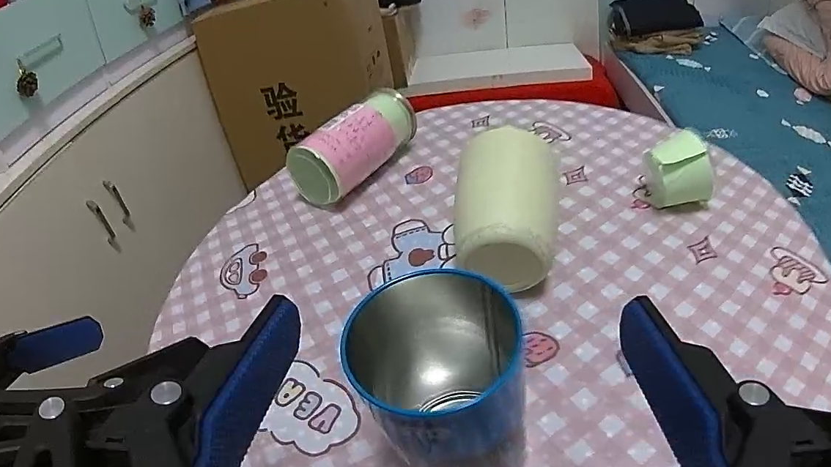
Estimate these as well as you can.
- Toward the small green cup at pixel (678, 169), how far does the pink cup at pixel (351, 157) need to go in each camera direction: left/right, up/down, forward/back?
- 27.4 cm right, 1.3 cm down, 8.1 cm back.
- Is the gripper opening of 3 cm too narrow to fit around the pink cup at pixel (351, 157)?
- Yes.
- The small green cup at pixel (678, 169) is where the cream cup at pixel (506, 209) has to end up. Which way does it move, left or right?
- Right.
